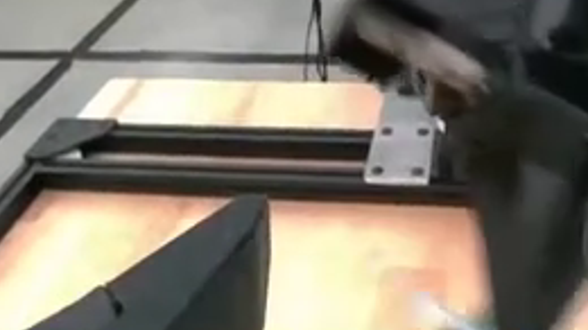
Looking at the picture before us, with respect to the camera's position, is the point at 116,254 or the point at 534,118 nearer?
the point at 534,118

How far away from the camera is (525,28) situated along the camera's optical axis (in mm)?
236

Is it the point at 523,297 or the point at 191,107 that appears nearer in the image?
the point at 523,297

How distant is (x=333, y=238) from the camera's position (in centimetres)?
55.0

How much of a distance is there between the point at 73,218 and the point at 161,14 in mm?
2492

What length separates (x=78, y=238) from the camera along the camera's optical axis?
23.11 inches

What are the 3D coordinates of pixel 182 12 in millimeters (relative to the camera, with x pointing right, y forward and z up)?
(-446, 2962, 617)

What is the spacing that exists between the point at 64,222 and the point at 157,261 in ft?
1.79

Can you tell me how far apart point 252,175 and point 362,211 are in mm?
96

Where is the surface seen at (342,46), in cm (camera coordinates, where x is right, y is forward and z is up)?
(1.7, 24.4, 4.0)

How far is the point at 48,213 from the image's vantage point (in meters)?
0.62

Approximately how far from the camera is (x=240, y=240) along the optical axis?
0.295 ft

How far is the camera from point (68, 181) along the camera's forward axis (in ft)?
2.08

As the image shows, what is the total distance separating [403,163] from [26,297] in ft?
0.95

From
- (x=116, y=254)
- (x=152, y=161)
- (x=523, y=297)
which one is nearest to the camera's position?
(x=523, y=297)

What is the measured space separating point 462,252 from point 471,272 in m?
0.02

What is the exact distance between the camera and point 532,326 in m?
0.22

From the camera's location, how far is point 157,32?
2855 millimetres

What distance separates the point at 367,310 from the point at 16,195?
0.31 metres

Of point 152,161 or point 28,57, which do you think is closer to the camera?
point 152,161

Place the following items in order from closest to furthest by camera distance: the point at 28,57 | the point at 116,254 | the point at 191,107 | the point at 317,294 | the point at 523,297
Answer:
the point at 523,297 < the point at 317,294 < the point at 116,254 < the point at 191,107 < the point at 28,57

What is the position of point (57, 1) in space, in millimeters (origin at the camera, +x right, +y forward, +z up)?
(-1017, 3220, 714)

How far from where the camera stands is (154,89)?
752 mm
